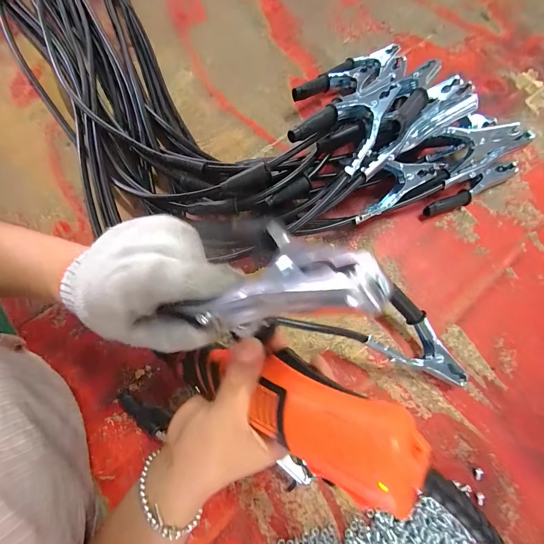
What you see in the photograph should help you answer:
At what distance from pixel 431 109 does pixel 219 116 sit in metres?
0.297

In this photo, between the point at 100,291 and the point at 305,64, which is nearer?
the point at 100,291

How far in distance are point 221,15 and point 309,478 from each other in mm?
696

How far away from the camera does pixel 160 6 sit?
1.743 feet

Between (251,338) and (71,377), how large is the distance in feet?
0.969

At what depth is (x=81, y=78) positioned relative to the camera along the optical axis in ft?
1.542

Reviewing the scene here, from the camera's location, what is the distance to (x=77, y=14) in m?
0.501

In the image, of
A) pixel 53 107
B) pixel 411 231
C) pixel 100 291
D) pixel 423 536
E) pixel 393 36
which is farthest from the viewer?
pixel 393 36

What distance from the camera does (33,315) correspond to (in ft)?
1.217

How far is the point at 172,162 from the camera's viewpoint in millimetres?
389

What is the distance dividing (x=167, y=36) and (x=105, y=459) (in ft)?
2.115

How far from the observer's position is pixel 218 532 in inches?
12.14

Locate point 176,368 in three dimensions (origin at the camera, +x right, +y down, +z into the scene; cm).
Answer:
(-7.6, 7.6, 23.3)

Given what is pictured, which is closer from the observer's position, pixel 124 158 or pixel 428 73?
pixel 428 73

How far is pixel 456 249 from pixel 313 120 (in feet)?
0.848

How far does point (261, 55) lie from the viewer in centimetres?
48.7

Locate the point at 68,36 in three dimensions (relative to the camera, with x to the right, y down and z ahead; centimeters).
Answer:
(-34.4, -39.9, 49.7)

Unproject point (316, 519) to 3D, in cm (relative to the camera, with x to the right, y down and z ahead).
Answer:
(4.7, 26.2, 31.2)

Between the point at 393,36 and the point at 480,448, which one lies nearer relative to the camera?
the point at 480,448

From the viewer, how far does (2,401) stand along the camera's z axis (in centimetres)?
18.4

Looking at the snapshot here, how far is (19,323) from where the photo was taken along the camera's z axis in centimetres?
36.5

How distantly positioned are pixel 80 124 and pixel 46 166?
3.17 inches

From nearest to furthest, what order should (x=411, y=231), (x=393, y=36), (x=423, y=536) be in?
(x=423, y=536) < (x=411, y=231) < (x=393, y=36)
